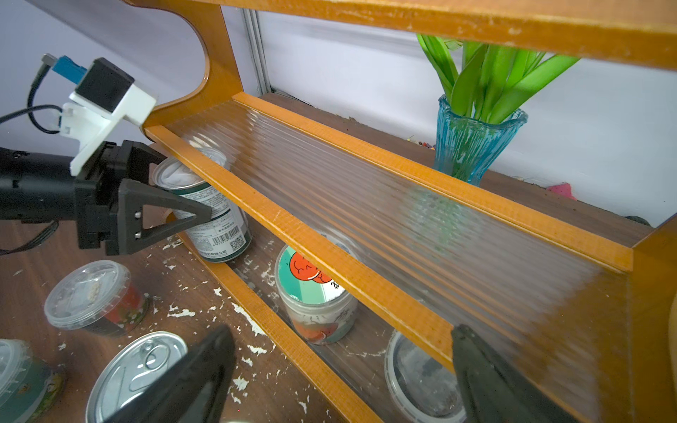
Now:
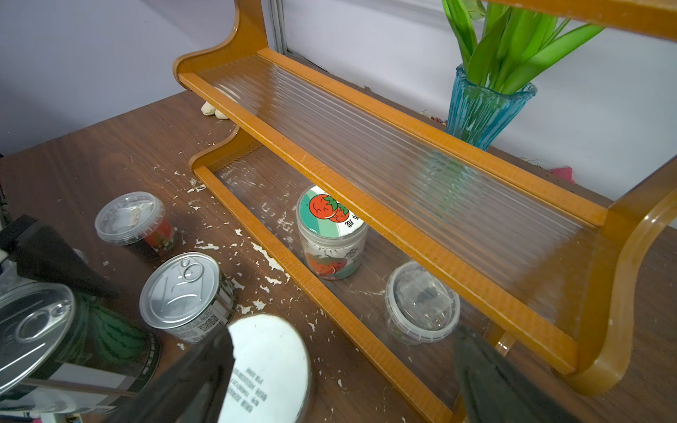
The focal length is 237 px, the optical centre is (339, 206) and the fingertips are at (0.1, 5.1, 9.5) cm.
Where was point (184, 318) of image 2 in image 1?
out of view
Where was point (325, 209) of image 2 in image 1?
[307, 267]
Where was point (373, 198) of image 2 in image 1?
[357, 260]
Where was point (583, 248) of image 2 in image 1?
[611, 299]
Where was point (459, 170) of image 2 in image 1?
[453, 211]
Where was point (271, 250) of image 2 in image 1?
[253, 313]
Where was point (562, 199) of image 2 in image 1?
[577, 240]
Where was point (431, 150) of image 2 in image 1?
[420, 189]
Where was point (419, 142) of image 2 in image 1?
[407, 182]
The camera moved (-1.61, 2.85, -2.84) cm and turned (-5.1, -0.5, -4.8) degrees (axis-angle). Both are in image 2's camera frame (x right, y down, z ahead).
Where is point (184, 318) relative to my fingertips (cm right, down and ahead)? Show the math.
Same point in image 1: out of view, so can't triangulate
Estimated depth ≈ 22.5 cm
Right of the camera ≈ -14.8 cm
Down from the camera ≈ 9.9 cm
From the fingertips = (right, down, depth) − fingertips = (-14.8, 9.9, 22.5) − (0.1, 5.1, 9.5) = (-14.9, 4.8, 13.0) cm
Is that point where the fingertips would close? no
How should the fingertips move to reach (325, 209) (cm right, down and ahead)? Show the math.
Same point in image 1: (307, 267)
Lens distortion: small, but non-square pixels can throw off triangulation
Estimated depth ≈ 26.0 cm
Right of the camera = (x − centre x) × depth ÷ focal length = (325 − 339) × 26.0 ÷ 237 = -1.5 cm
Down from the camera = (y − centre y) × depth ÷ focal length = (209 − 206) × 26.0 ÷ 237 = 0.3 cm
From the fingertips = (right, down, depth) − fingertips = (-1.5, 0.3, 26.0) − (0.1, 5.1, 9.5) = (-1.6, -4.8, 16.5) cm
Is that point where the fingertips would close? no
